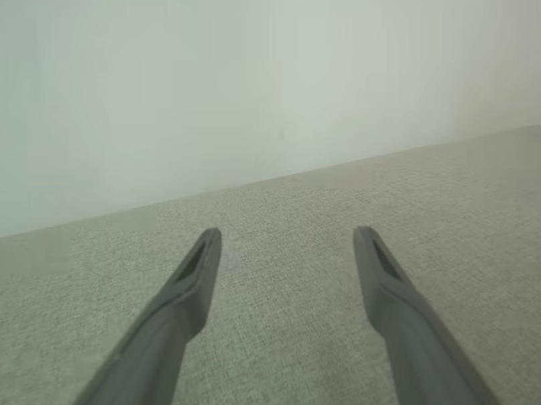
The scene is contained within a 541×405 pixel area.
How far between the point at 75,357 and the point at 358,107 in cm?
49.4

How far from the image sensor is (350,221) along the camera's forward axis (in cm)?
22.2

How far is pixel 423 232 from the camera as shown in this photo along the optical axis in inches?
8.02

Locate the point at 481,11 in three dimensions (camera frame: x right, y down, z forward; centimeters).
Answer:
(35.4, -32.2, 53.9)

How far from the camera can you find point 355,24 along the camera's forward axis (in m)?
0.468

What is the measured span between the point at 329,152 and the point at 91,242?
1.270ft

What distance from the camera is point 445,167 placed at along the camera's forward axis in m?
0.311

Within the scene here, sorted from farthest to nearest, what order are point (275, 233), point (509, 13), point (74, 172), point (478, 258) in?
point (509, 13), point (74, 172), point (275, 233), point (478, 258)

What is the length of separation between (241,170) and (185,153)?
8.4 centimetres

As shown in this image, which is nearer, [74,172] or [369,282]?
[369,282]

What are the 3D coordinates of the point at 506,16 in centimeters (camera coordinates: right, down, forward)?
(41.7, -33.1, 56.3)

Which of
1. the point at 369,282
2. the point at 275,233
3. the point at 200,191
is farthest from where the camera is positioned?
the point at 200,191

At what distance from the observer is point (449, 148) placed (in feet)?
1.222

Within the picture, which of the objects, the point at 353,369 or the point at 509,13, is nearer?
the point at 353,369

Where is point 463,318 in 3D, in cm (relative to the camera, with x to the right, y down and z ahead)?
(8.9, 5.3, 14.0)

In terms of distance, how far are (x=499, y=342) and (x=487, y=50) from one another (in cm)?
62.9

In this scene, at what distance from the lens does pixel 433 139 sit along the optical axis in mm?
601

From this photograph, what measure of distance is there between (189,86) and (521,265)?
39.0cm

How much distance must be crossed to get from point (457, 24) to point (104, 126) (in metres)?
0.561

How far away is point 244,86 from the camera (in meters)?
0.443

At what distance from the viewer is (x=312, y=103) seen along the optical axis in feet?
1.602

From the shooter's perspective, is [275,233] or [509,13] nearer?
[275,233]

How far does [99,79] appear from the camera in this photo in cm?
38.1
